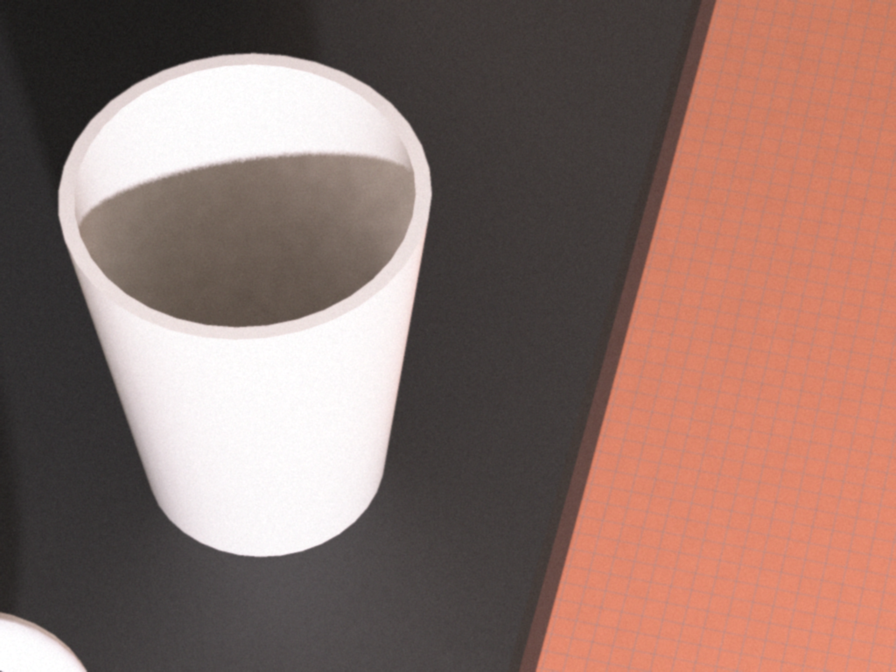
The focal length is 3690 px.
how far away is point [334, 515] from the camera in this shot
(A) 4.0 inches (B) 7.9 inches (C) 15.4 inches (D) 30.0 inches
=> D
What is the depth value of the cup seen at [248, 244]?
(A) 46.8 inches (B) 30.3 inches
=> B
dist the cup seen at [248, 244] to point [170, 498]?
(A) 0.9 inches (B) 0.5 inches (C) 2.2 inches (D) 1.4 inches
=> C
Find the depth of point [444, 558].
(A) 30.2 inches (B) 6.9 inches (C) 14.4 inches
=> A
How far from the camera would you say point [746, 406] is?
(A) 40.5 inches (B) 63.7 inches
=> B
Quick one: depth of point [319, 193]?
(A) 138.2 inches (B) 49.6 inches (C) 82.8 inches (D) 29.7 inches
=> D
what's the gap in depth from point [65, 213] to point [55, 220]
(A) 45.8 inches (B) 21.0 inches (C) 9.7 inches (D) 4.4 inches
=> D
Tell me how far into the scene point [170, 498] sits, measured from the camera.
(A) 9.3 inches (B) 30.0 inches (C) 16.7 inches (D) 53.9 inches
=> B
